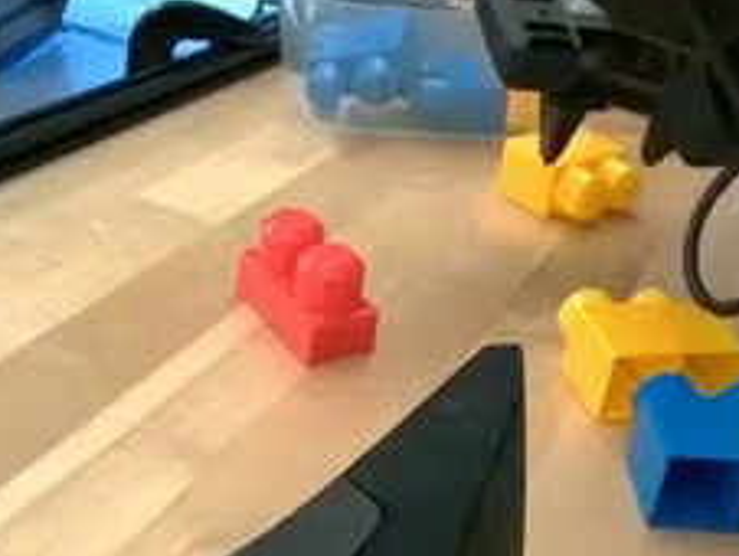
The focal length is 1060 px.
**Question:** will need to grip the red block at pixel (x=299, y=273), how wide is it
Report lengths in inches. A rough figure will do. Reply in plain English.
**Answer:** The physical width of the red block at pixel (x=299, y=273) comes out to 2 in.

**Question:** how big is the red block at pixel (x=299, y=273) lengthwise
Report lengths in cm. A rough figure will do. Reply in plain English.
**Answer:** End to end, the red block at pixel (x=299, y=273) spans about 7 cm.

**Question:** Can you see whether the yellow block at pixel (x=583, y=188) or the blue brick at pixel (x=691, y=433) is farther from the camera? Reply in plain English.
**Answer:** As for the yellow block at pixel (x=583, y=188) and the blue brick at pixel (x=691, y=433), the farther away is the yellow block.

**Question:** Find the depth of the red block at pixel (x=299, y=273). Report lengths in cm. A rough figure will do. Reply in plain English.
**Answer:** The distance from the camera to the red block at pixel (x=299, y=273) is 42 cm.

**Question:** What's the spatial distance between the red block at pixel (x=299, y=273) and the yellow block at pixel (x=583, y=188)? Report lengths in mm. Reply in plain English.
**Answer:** Measured in 3D, the distance from the red block at pixel (x=299, y=273) to the yellow block at pixel (x=583, y=188) is 200 mm.

